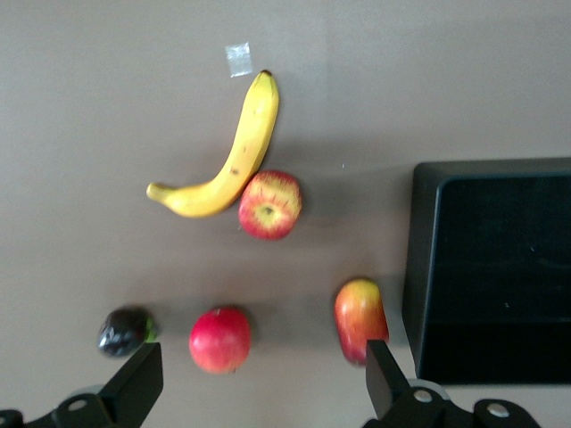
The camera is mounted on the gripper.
**Which way along the left-right axis of the frame is the box at (418,251) from the hand?**
right

**Which side of the image would the apple move toward on its way to the box at (418,251), the left or the right?**
right

**Without moving the gripper, would the banana need to be moved left to get in line with it?**
no

**With the box at (418,251) as the fixed target, is the banana moved down or up in the image?**
down

